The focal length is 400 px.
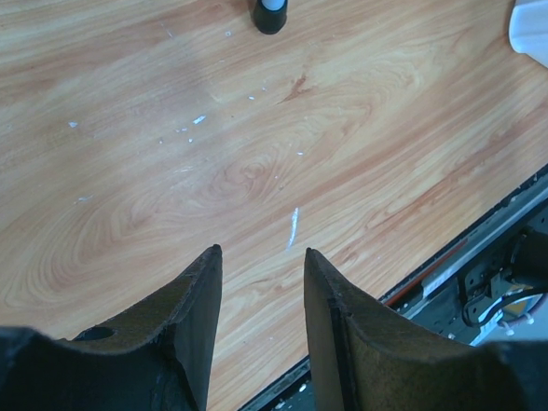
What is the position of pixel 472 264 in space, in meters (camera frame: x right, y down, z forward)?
(0.211, 0.063, 0.431)

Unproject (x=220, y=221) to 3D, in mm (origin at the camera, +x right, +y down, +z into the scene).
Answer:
(-35, 10, 265)

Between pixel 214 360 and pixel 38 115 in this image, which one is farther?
pixel 214 360

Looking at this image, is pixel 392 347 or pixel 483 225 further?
pixel 483 225

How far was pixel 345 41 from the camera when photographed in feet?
0.94

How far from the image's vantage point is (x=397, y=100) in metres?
0.33

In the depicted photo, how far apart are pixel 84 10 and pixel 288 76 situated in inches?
4.98

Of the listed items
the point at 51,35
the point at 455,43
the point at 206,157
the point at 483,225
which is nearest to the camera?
the point at 51,35

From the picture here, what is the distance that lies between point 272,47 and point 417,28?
13.7 cm

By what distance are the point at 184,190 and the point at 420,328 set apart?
0.19m

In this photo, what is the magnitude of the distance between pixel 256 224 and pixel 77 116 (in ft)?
0.43

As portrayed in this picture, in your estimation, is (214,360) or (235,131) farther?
(214,360)

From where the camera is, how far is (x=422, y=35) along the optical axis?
12.85 inches

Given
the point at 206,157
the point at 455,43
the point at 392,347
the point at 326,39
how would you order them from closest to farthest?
the point at 392,347
the point at 206,157
the point at 326,39
the point at 455,43

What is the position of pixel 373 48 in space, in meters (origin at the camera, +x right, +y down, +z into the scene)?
(0.074, -0.117, 0.302)

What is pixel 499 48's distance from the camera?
1.258 ft

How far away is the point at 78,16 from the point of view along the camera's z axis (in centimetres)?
19.8

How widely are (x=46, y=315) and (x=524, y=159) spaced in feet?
1.57

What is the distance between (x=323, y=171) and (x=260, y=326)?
4.96 inches

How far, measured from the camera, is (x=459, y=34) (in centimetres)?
35.0

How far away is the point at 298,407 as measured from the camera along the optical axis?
13.53 inches

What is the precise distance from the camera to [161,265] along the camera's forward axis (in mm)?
250

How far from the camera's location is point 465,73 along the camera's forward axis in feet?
1.20
